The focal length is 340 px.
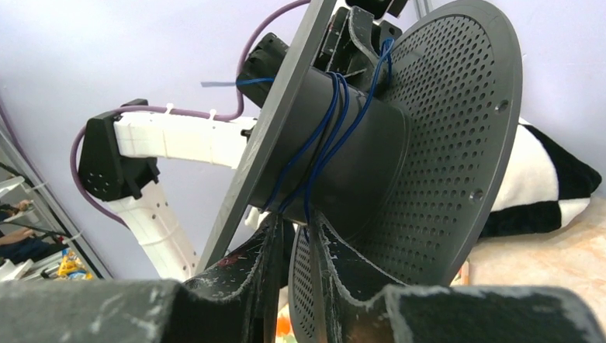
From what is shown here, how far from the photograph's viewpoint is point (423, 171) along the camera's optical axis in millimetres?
141

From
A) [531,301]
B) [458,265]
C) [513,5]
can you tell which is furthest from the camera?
[513,5]

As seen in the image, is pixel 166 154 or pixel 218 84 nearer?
pixel 166 154

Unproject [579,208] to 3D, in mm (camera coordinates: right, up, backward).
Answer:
(454, -61, -542)

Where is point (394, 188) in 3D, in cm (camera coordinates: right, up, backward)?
(4.3, -0.8, -15.8)

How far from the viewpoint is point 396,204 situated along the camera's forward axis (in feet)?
0.49

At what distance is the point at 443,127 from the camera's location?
139mm

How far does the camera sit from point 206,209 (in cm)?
87.6

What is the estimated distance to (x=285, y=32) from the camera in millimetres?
793

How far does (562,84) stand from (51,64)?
3.325 feet

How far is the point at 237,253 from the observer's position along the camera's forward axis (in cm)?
9.6

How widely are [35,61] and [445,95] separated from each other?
2.723 feet

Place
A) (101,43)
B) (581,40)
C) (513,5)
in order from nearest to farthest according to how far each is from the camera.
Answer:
(581,40) → (513,5) → (101,43)

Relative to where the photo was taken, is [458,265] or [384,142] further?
[384,142]

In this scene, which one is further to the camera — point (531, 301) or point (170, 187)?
point (170, 187)

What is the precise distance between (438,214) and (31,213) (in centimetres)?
90.7

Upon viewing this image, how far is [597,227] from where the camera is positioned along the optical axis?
21.93 inches

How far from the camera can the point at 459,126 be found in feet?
0.42

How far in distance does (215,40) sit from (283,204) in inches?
27.36

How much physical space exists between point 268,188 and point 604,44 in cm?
66.1

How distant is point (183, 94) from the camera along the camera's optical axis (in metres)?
0.77

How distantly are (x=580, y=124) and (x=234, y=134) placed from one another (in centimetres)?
64.8

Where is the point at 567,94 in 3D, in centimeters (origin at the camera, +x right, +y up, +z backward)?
(49.9, 14.6, -62.3)
